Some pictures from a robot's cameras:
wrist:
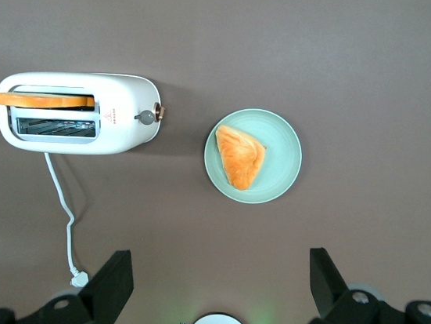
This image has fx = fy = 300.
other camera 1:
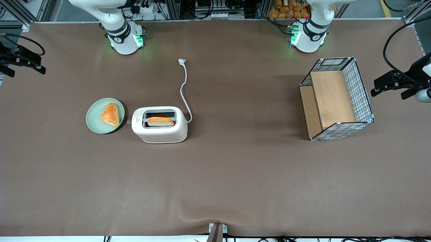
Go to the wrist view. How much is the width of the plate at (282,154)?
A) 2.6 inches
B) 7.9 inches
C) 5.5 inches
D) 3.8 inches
B
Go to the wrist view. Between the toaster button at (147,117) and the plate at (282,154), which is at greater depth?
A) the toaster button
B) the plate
B
